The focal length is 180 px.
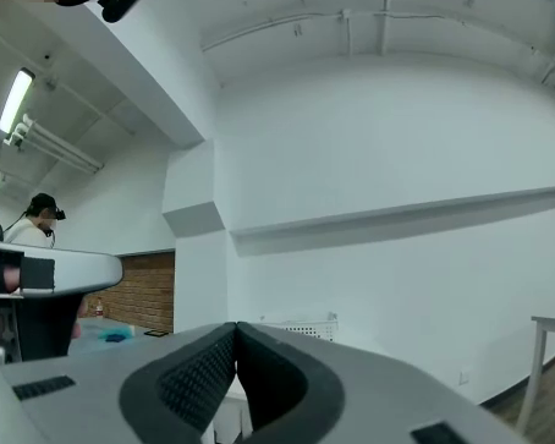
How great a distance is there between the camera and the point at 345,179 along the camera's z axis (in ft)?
3.35

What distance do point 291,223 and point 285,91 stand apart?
1111 millimetres

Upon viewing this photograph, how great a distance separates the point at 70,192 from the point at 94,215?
135.6cm

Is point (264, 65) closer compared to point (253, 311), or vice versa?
point (253, 311)

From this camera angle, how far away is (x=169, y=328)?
1041 mm

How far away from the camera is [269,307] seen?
1.02 m

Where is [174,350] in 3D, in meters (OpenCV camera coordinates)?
(-0.043, 0.056, 0.061)

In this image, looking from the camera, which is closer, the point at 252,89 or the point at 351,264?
the point at 351,264

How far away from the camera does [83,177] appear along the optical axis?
182.4cm

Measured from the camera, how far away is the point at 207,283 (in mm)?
941

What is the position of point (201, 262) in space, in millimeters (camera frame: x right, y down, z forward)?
(-438, 234, 990)

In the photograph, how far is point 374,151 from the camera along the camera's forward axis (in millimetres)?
1044

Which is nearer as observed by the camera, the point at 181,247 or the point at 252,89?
the point at 181,247

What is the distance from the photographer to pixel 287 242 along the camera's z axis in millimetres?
1131

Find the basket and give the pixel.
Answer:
[301,327]

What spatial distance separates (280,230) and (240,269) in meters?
0.35

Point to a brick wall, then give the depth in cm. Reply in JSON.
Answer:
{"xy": [147, 285], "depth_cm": 118.6}

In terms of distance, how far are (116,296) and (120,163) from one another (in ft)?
5.00

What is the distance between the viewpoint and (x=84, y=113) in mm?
1238
